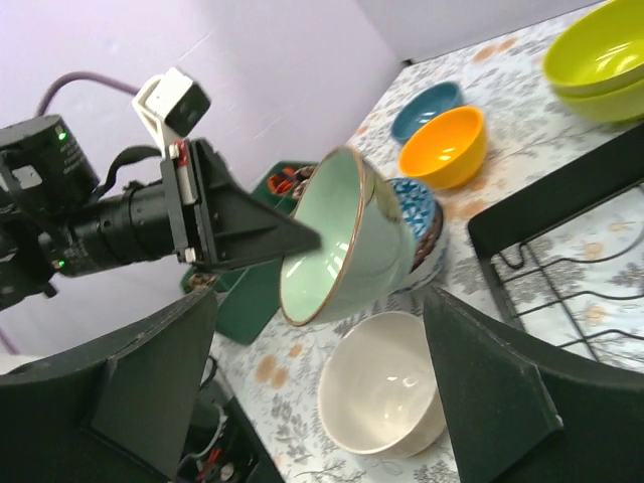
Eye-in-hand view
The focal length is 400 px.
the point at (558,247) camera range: 34 centimetres
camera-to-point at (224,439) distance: 49 centimetres
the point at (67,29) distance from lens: 61 centimetres
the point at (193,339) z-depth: 12 centimetres
